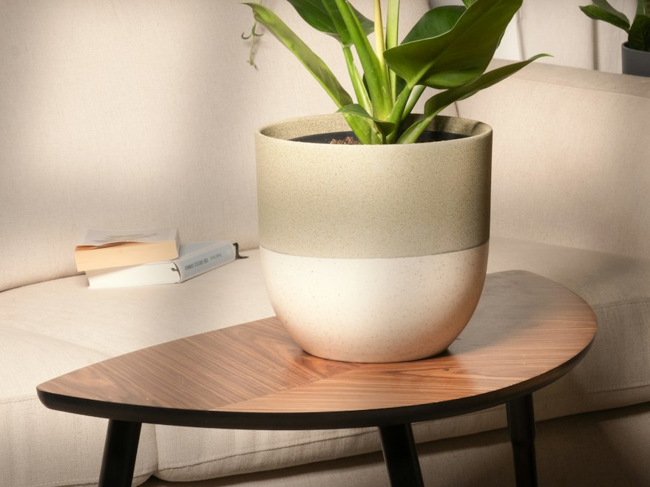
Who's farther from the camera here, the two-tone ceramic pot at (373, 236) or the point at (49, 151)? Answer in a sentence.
Of the two-tone ceramic pot at (373, 236) and the point at (49, 151), the one farther from the camera is the point at (49, 151).

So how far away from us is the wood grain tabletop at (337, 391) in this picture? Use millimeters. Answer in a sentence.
In this image, the depth of the wood grain tabletop at (337, 391) is roughly 1994 millimeters.

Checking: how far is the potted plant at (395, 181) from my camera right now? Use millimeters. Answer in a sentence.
The z-distance from the camera to the potted plant at (395, 181) is 2050 millimeters.

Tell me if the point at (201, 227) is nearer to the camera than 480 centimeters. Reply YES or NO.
YES

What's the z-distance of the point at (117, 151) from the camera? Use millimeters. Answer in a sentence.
From the lens, the point at (117, 151) is about 3234 millimeters away.

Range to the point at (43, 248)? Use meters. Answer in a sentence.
The point at (43, 248) has a depth from the camera of 3.132 meters.

